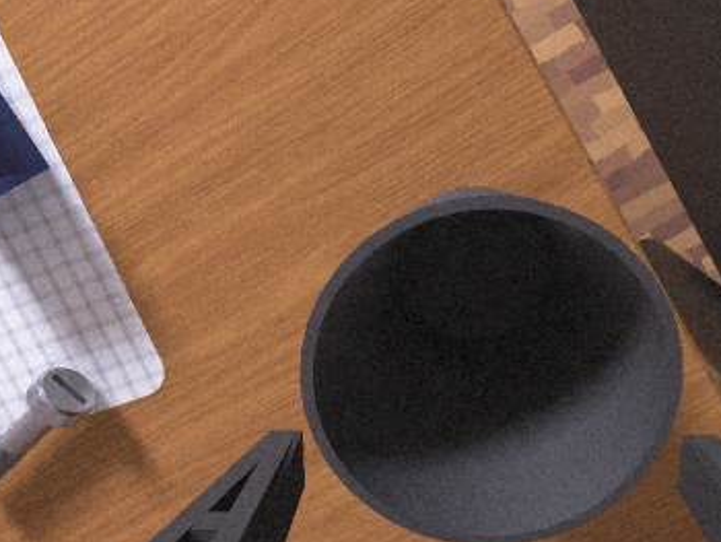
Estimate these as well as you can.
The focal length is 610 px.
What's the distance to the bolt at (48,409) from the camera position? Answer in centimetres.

About 24.2 cm

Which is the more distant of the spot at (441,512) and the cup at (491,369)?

The cup at (491,369)

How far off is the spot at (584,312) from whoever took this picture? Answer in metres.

About 0.185 m

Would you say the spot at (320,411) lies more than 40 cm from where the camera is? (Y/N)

N

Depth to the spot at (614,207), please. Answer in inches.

About 8.4 in

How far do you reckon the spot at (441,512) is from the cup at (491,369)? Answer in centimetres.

About 6.6 cm

